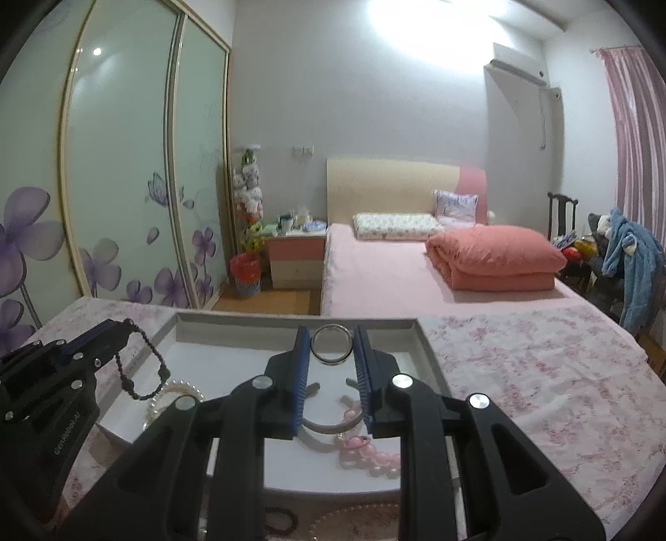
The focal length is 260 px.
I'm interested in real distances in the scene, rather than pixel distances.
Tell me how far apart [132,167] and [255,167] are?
1099mm

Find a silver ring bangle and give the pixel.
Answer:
(332,346)

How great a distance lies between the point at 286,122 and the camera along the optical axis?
1897 millimetres

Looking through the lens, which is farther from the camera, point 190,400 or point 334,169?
point 334,169

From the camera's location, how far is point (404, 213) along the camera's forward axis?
81.96 inches

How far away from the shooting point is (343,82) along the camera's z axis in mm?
1759

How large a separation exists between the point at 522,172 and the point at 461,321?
2.639 metres

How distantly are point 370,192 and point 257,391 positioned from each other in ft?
6.937

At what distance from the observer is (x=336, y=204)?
2081 mm

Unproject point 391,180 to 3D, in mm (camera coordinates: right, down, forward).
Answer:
(493, -760, 2000)

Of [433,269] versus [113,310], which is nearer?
[113,310]

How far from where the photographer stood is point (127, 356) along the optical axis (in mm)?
256

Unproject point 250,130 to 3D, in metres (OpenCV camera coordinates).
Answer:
(-0.711, -1.237, 1.910)

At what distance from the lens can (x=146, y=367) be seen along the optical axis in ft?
0.750

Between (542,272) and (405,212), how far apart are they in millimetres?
1298

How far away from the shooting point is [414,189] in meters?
2.013

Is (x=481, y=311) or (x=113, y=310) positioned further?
(x=481, y=311)

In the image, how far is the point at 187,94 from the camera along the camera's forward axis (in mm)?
1204
